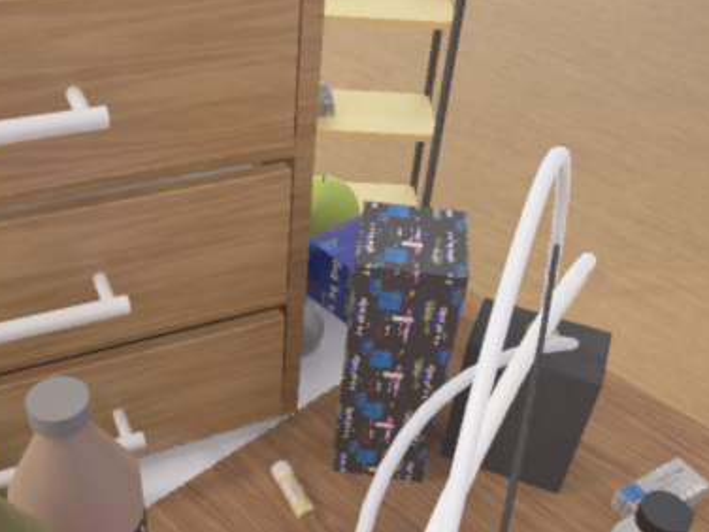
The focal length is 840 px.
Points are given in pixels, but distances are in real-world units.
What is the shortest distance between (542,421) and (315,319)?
0.215 m

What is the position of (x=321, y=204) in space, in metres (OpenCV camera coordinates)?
(-0.033, -0.060, 0.829)

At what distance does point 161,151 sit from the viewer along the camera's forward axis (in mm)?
482

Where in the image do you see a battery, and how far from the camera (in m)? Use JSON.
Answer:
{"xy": [293, 491], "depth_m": 0.615}

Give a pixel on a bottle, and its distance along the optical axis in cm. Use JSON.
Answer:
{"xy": [91, 519], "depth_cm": 41.0}

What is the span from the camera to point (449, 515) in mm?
322

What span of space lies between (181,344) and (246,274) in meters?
0.068

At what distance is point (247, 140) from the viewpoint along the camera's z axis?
505mm

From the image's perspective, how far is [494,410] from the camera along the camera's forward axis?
1.251 feet

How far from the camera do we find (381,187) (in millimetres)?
2057

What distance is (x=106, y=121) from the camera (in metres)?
0.417

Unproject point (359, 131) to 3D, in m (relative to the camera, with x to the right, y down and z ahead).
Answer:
(0.008, -0.280, 1.771)

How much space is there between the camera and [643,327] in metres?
2.125

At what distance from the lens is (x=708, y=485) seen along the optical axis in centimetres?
65.0
